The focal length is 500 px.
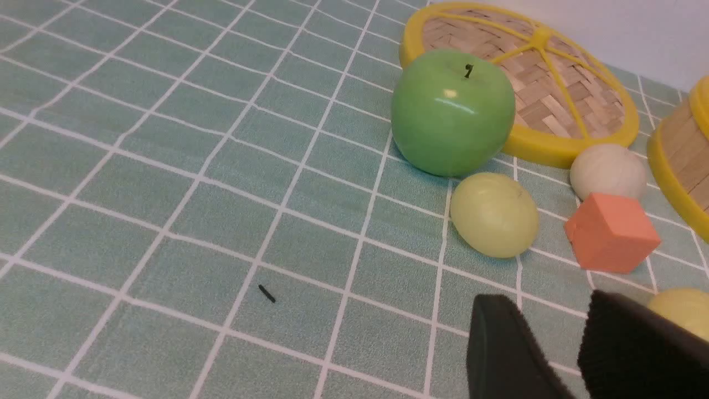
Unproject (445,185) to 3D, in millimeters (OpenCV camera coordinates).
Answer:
(59, -14, 333)

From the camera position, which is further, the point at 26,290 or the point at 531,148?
the point at 531,148

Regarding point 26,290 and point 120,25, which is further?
point 120,25

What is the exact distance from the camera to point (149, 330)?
0.698ft

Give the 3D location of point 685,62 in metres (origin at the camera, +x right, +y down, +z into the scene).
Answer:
(0.348, -0.151, 0.531)

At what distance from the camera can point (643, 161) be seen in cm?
43.0

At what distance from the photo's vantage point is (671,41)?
0.52 metres

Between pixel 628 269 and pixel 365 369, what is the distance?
0.632 feet

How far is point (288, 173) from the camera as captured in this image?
0.30 meters

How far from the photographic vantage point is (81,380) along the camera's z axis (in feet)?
0.63

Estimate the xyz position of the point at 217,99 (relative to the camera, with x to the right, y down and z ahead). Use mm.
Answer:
(-91, -70, 328)

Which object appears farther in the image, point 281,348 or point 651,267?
point 651,267

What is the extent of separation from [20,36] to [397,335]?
0.979 ft

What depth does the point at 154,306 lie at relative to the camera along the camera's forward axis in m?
0.22

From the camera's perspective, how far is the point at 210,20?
1.273 ft

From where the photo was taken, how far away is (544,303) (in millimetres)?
286

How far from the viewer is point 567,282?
30.3 centimetres

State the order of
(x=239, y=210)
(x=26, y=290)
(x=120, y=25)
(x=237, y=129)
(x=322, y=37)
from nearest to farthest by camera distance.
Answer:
(x=26, y=290) < (x=239, y=210) < (x=237, y=129) < (x=120, y=25) < (x=322, y=37)

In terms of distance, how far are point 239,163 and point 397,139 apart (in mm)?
102

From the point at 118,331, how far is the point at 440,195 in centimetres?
20.0

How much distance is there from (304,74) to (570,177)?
211mm

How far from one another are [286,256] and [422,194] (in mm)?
107

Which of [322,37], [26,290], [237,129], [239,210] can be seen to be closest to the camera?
[26,290]
